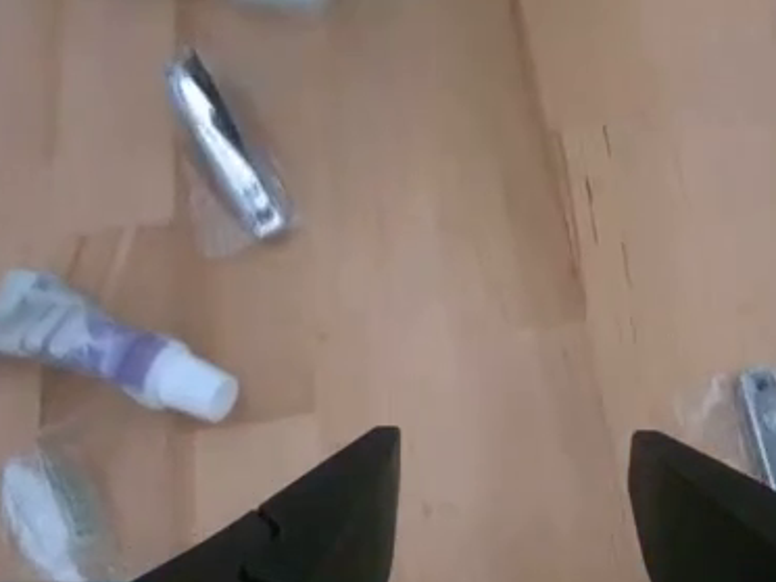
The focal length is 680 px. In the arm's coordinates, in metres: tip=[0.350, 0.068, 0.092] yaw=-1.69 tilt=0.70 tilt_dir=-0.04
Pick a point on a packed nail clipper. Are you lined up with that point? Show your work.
Packed nail clipper: at (772, 439)
Where the gripper would land, going straight down: (524, 508)
Error right in the image ≈ 0.074 m
Error up in the image ≈ 0.019 m
Image right, in the arm's axes = (cos(yaw), sin(yaw)) = (cos(-1.69), sin(-1.69)) = (-0.119, -0.993)
Image up, in the arm's axes = (-sin(yaw), cos(yaw)) = (0.993, -0.119)
Move = error right × image right + error up × image up = 0.074 × (-0.119, -0.993) + 0.019 × (0.993, -0.119) = (0.010, -0.076) m
New position = tip + move = (0.350, 0.068) + (0.010, -0.076) = (0.360, -0.008) m
Distance to move = √(0.010² + (-0.076)²) = 0.077 m
Lined up (within 0.02 m)? 0.077 ≥ 0.02, so no
